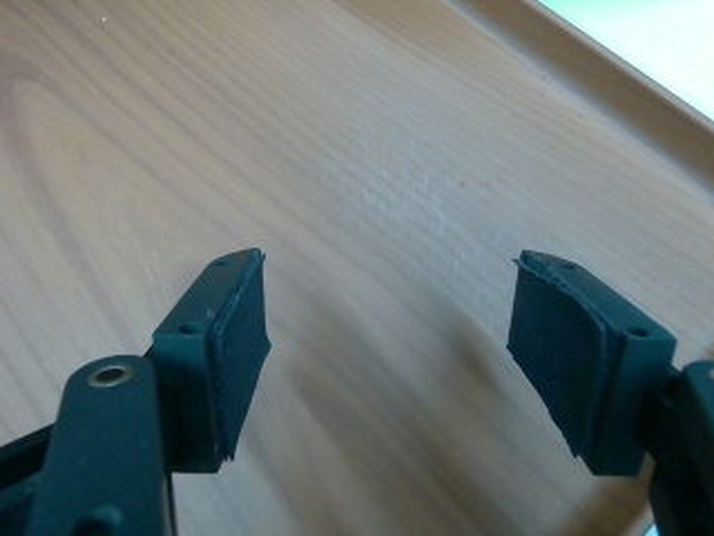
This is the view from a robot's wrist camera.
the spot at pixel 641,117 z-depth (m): 0.133
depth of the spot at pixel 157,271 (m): 0.130
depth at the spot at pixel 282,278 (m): 0.128
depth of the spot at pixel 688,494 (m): 0.063
